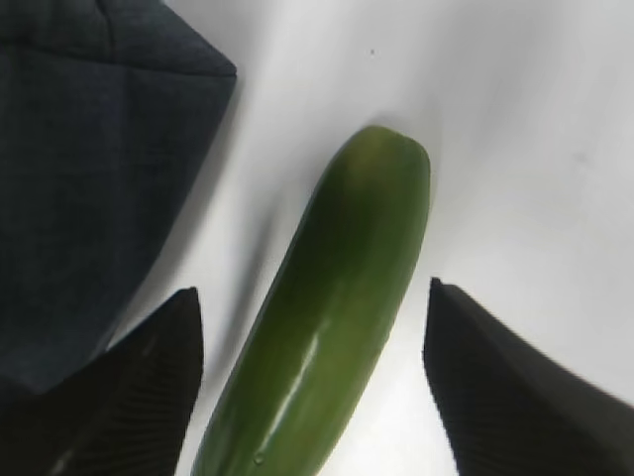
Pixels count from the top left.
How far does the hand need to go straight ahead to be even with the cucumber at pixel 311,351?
Approximately 1.2in.

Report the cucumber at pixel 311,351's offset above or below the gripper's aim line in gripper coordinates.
Down 1.3in.

